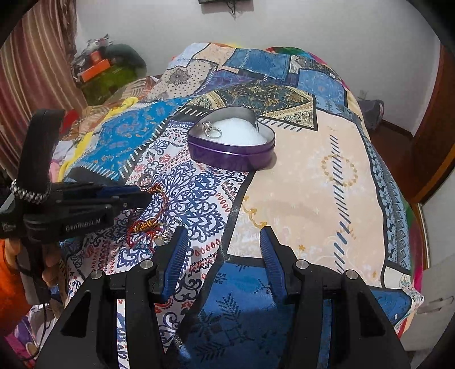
In reality, the purple heart-shaped jewelry box is 9.9 cm wide.
The camera sees the jewellery at (207, 128) at a depth of 20.9 cm.
